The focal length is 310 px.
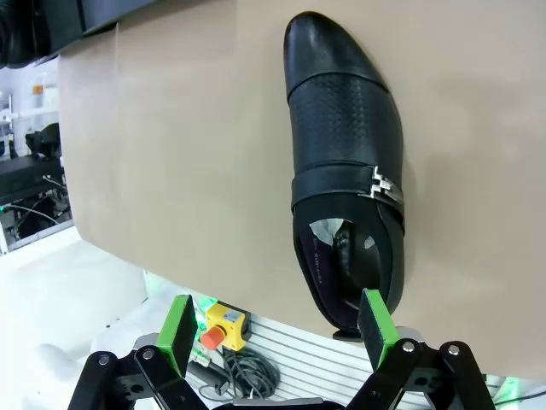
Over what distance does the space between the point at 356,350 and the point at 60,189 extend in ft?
9.26

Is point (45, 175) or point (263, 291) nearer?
point (263, 291)

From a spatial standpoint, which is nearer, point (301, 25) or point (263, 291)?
point (301, 25)

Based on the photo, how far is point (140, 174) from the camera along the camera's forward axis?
0.43 meters

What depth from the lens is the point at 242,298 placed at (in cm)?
40.0

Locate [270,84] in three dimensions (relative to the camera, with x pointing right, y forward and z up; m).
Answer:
(-0.002, 0.291, 0.127)

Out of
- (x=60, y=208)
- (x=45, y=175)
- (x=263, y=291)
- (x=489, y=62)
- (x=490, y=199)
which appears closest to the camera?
(x=489, y=62)

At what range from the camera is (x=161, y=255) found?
18.04 inches

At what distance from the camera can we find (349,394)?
0.54 metres

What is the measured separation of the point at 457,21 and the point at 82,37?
45.9cm

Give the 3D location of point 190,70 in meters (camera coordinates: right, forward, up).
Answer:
(-0.097, 0.331, 0.167)

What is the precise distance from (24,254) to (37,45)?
1.30m

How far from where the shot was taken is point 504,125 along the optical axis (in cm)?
20.0

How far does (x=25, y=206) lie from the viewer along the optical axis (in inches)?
89.57

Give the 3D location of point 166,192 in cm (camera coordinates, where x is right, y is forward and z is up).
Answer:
(-14.6, 40.9, 2.7)

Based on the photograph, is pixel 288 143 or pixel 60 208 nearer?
pixel 288 143

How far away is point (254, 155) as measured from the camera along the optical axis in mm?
326

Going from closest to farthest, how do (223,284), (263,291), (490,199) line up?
(490,199) < (263,291) < (223,284)

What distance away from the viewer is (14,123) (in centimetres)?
265.8

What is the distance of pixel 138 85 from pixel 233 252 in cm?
26.5

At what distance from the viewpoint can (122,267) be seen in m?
1.60

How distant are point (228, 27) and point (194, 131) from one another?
0.421 ft

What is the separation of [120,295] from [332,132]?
70.13 inches
